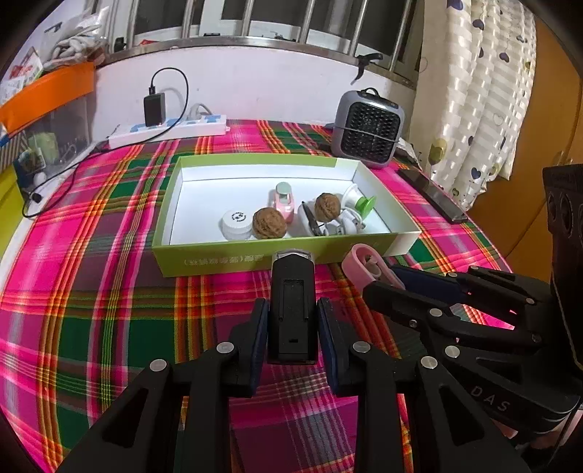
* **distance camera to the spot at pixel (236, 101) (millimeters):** 433
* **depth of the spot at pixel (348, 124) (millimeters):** 319
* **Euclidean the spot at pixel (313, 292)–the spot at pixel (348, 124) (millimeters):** 311
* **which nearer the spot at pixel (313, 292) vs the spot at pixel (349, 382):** spot at pixel (349, 382)
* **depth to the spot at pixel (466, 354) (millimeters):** 61
